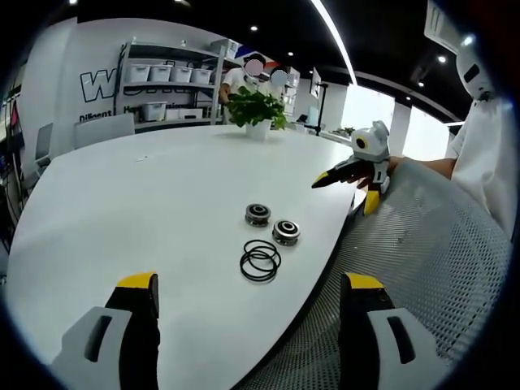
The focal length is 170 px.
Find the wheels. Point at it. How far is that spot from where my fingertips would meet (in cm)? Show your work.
Where the fingertips would meet: at (261, 279), depth ≈ 11.6 cm
Wheels: at (258, 214), depth ≈ 27.3 cm
Ahead = object depth - fingertip depth = 27.3 - 11.6 = 15.7 cm
Right of the fingertips ≈ -0.1 cm
Down from the fingertips ≈ -3.3 cm
Straight-line distance = sqrt(ahead^2 + right^2 + down^2) = sqrt(15.7^2 + (-0.1)^2 + (-3.3)^2) = 16.0 cm
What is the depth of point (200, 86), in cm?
199.4
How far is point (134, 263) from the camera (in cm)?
16.5
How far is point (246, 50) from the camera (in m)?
2.867
